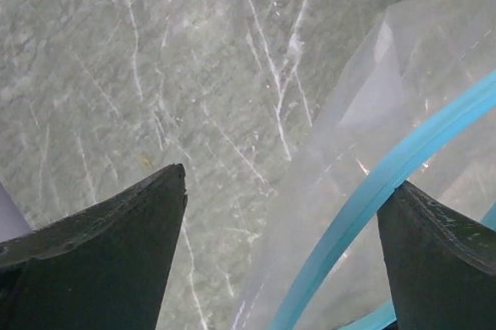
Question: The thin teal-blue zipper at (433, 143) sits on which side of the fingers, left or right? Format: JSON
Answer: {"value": "right"}

